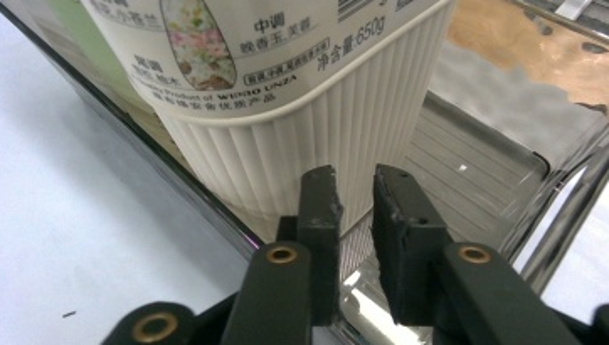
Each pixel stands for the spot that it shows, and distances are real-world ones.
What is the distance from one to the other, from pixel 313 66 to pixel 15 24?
0.164 meters

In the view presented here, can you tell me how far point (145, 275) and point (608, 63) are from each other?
22.9cm

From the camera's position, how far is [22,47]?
0.272 m

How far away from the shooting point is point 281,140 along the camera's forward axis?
0.086 meters

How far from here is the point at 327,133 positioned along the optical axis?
0.088m

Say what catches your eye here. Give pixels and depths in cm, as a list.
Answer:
- cream bottle (303,74): 7.3 cm

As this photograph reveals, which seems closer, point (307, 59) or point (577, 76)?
point (307, 59)

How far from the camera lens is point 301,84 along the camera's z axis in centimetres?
7.5

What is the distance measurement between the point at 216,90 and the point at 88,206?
0.568 ft

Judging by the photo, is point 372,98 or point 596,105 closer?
point 372,98

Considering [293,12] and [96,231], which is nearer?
[293,12]

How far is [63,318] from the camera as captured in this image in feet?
0.575

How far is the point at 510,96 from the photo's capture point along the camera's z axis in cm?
18.8

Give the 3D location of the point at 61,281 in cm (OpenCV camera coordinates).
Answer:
(-11.9, 5.4, 18.4)

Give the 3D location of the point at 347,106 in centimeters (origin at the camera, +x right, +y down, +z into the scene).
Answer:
(1.1, -1.7, 9.5)

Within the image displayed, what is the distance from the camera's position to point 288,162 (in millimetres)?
82

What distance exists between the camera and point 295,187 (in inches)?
3.48

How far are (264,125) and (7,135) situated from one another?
23.2cm
